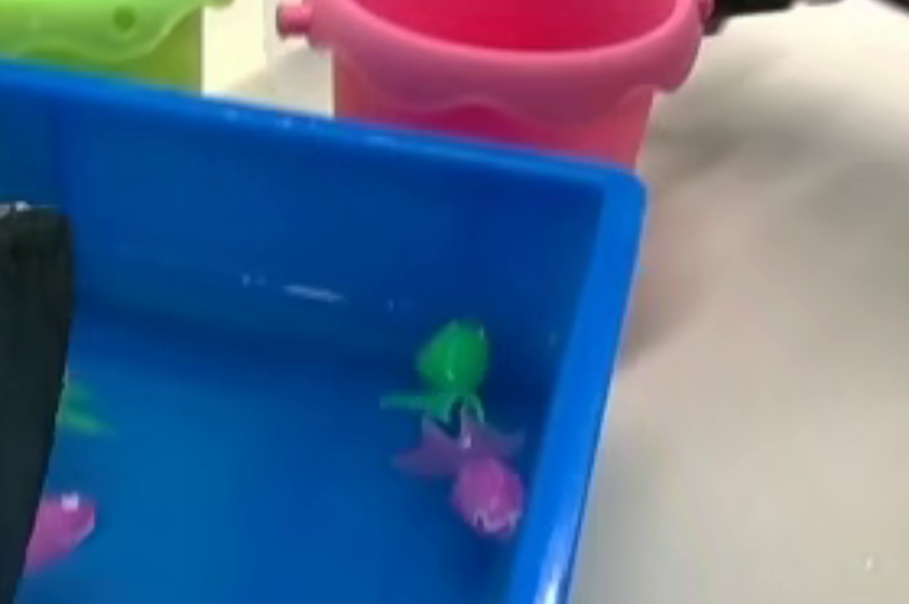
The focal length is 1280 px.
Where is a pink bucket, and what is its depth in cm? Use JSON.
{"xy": [436, 50], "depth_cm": 34.7}
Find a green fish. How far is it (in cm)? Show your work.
Pixel: (456, 352)
Edges: (432, 416), (442, 325)
Apparent span = sqrt((442 - 432)^2 + (416 - 325)^2) = 92 px
Physical span ≈ 2.4 cm
Distance = focal length * physical span / apparent span = 1280 * 2.4 / 92 = 33.4 cm
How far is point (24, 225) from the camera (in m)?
0.086
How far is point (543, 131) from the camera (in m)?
0.349
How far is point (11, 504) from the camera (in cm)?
8.2
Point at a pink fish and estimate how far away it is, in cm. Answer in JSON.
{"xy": [478, 449], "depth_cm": 32.3}
